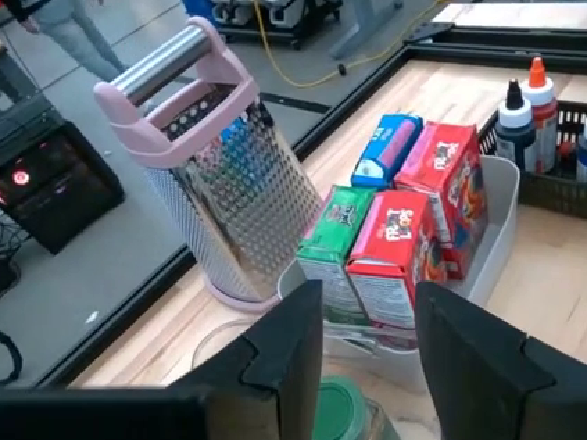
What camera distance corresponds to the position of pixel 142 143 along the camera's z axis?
0.352 metres

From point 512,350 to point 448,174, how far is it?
270mm

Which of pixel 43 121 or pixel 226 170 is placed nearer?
pixel 226 170

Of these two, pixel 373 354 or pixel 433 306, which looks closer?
pixel 433 306

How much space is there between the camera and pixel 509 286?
14.57 inches

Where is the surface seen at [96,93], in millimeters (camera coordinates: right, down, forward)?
(-142, -91, 337)

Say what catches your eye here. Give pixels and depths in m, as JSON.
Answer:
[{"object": "green-lidded jar", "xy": [340, 415], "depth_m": 0.239}]

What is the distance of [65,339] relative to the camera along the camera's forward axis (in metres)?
1.760

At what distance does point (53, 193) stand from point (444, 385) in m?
2.361

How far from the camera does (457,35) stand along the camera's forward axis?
677mm

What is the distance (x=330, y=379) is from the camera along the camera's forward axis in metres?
0.254

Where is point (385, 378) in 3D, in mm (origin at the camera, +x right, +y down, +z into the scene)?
(73, 125, 349)

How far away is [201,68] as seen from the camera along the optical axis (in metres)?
0.405

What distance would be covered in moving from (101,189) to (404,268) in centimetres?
225.3

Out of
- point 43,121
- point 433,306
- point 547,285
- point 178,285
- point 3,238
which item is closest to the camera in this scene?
point 433,306

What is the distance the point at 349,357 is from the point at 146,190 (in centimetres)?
211.4

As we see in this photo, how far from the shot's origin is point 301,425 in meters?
0.079

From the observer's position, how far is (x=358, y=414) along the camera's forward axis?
237mm
